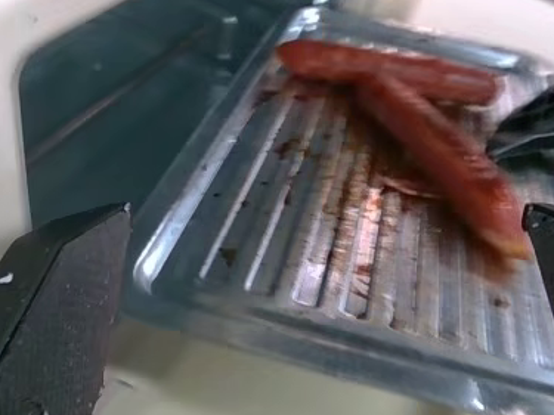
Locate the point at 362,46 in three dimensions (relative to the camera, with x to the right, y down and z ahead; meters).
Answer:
(0.041, -0.077, 0.275)

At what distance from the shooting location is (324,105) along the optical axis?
9.18 inches

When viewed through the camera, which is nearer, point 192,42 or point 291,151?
point 291,151

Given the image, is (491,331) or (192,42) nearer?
(491,331)

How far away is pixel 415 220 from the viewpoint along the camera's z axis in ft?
0.635

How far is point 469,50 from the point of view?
0.921ft

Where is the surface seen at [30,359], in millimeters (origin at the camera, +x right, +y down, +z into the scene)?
(-28, 17, 66)

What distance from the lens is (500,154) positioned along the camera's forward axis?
0.219 metres

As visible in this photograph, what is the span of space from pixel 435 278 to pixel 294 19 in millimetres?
159

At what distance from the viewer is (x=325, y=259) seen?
17.6cm

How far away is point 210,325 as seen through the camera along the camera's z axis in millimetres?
153

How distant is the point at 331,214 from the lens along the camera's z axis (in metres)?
0.190

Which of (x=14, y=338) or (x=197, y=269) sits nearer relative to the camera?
(x=14, y=338)

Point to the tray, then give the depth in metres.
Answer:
(305, 239), 0.180 metres

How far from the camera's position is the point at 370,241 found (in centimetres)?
18.4

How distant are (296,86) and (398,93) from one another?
4.3 cm

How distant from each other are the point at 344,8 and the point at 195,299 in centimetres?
20.9

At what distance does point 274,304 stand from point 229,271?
16mm
